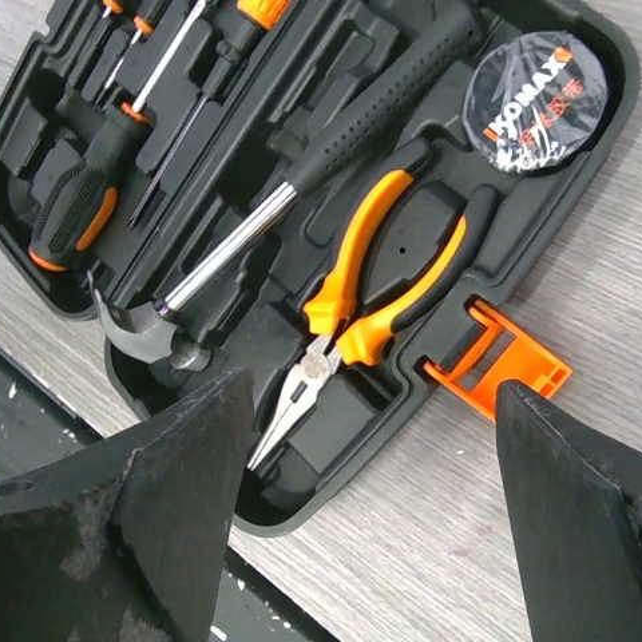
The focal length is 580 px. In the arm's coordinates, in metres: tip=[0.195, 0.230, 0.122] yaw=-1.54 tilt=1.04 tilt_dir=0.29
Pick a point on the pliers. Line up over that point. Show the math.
Pliers: pixel (349, 341)
Where the gripper would land: (462, 387)
Offset right in the image ≈ -0.047 m
Offset up in the image ≈ 0.018 m
Image right, in the arm's axes = (cos(yaw), sin(yaw)) = (cos(-1.54), sin(-1.54)) = (0.031, -1.000)
Image up, in the arm's axes = (-sin(yaw), cos(yaw)) = (1.000, 0.031)
Move = offset right * image right + offset up * image up = -0.047 * (0.031, -1.000) + 0.018 * (1.000, 0.031) = (0.017, 0.048) m
Goal = tip + move = (0.195, 0.230) + (0.017, 0.048) = (0.212, 0.278) m
Length of the move = sqrt(0.017^2 + 0.048^2) = 0.051 m
Lined up before moving (within 0.02 m)? 0.051 >= 0.02, so no
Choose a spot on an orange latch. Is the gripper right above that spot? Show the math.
Orange latch: pixel (527, 364)
Where the gripper would land: (462, 387)
Offset right in the image ≈ 0.023 m
Offset up in the image ≈ 0.009 m
Image right, in the arm's axes = (cos(yaw), sin(yaw)) = (cos(-1.54), sin(-1.54)) = (0.031, -1.000)
Image up, in the arm's axes = (-sin(yaw), cos(yaw)) = (1.000, 0.031)
Move = offset right * image right + offset up * image up = 0.023 * (0.031, -1.000) + 0.009 * (1.000, 0.031) = (0.010, -0.023) m
Goal = tip + move = (0.195, 0.230) + (0.010, -0.023) = (0.205, 0.207) m
Length of the move = sqrt(0.010^2 + (-0.023)^2) = 0.025 m
Lined up (within 0.02 m)? 0.025 >= 0.02, so no
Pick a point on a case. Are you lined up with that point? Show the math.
Case: pixel (339, 39)
Where the gripper would land: (462, 387)
Offset right in the image ≈ -0.055 m
Offset up in the image ≈ 0.157 m
Image right, in the arm's axes = (cos(yaw), sin(yaw)) = (cos(-1.54), sin(-1.54)) = (0.031, -1.000)
Image up, in the arm's axes = (-sin(yaw), cos(yaw)) = (1.000, 0.031)
Move = offset right * image right + offset up * image up = -0.055 * (0.031, -1.000) + 0.157 * (1.000, 0.031) = (0.155, 0.060) m
Goal = tip + move = (0.195, 0.230) + (0.155, 0.060) = (0.350, 0.290) m
Length of the move = sqrt(0.155^2 + 0.060^2) = 0.166 m
Lined up (within 0.02 m)? 0.166 >= 0.02, so no
